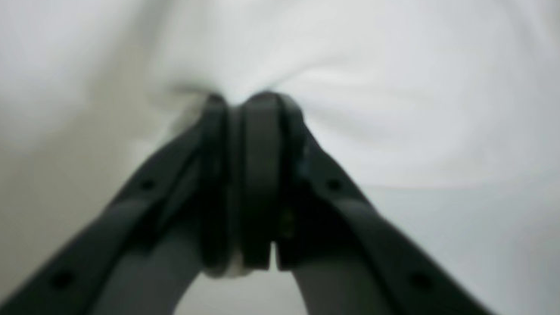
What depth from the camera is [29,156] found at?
19.7 cm

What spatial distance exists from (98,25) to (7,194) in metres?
0.097

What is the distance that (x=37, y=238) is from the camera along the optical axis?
0.191m

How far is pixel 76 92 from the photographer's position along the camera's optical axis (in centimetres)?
20.1

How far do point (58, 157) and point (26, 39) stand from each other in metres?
0.069

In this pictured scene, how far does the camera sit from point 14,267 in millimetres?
189

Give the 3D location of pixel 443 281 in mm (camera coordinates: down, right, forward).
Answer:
(19, 24, 64)

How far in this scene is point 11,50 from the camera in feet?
0.676

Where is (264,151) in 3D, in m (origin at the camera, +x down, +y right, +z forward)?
(-0.002, -0.004, 0.097)

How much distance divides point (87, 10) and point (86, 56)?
2.5 centimetres

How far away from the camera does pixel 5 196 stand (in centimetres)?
19.4

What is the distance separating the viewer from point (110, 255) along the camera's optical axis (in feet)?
0.210

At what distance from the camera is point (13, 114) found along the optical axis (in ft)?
0.659

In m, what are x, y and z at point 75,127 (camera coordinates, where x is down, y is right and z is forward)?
(-0.015, -0.103, 0.198)

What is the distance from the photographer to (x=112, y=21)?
20.5 centimetres
